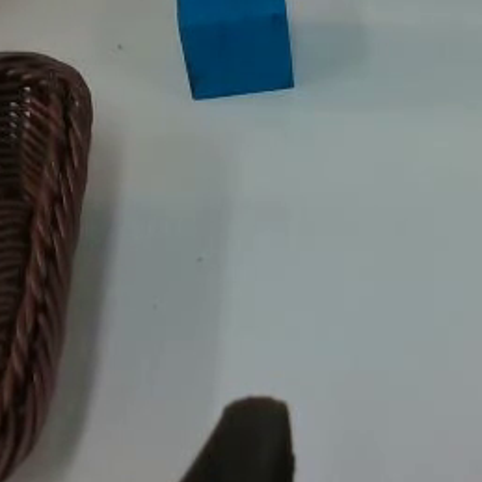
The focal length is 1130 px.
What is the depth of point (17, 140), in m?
0.475
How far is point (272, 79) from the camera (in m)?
0.532
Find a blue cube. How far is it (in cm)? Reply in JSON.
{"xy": [235, 19], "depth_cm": 50.0}
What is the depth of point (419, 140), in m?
0.514
